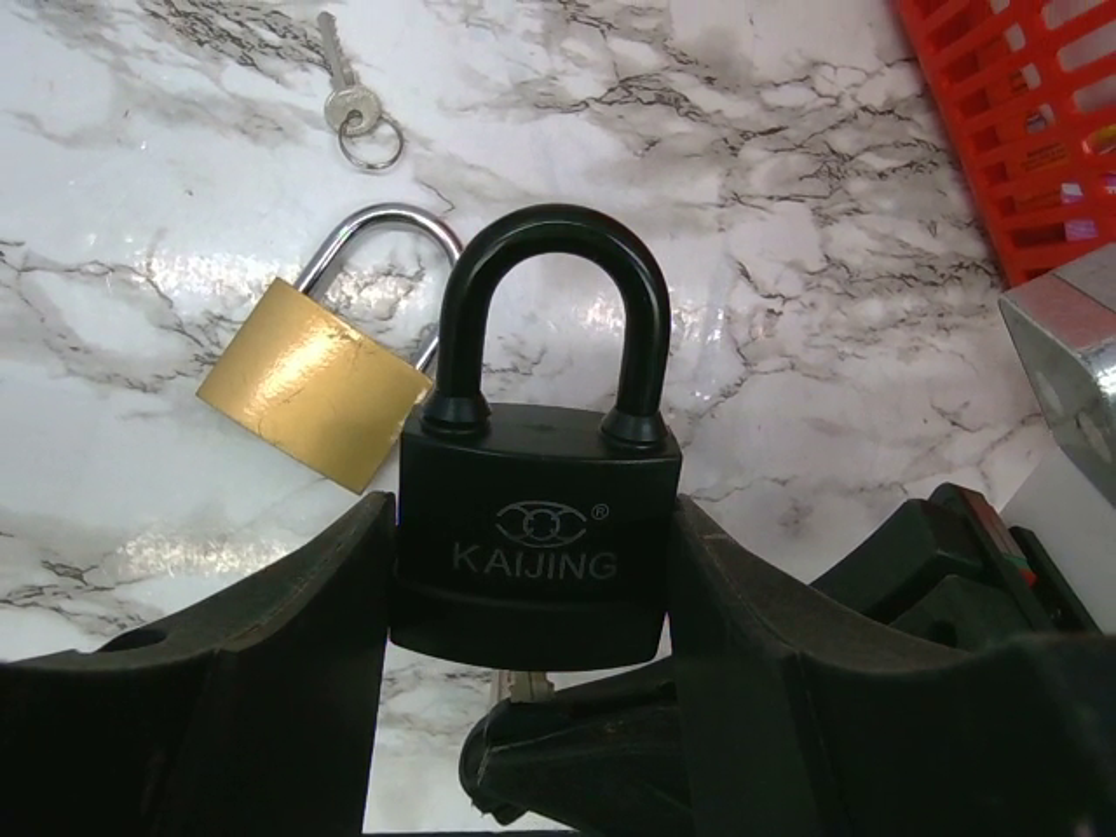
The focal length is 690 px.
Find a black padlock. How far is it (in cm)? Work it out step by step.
Pixel: (537, 525)
Edges: (527, 668), (557, 205)
Size in the image = sqrt((557 - 527)**2 + (668 - 205)**2) = 464 px
Physical size ~ 8.7 cm
Depth = focal length * physical size / size in the image = 690 * 8.7 / 464 = 12.9 cm
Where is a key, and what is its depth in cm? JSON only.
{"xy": [518, 687], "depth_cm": 17.4}
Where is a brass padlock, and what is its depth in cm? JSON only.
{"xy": [313, 384], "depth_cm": 23.7}
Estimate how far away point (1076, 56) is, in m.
0.222
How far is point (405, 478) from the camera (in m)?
0.124
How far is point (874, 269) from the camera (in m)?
0.294
